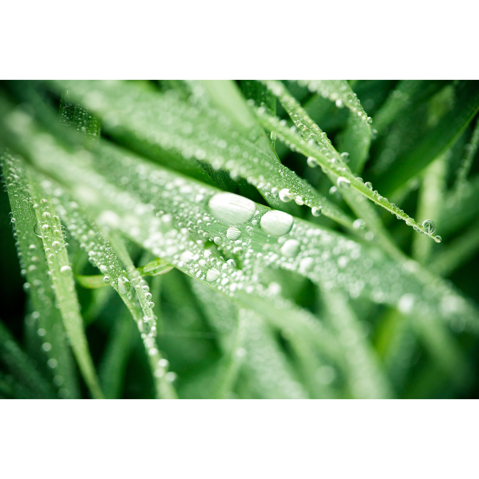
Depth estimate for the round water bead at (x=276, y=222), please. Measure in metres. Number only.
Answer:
0.057
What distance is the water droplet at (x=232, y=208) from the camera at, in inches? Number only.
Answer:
2.2
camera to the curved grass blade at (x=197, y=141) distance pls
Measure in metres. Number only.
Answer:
0.051
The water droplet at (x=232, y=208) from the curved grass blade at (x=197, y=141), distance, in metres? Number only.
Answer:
0.009
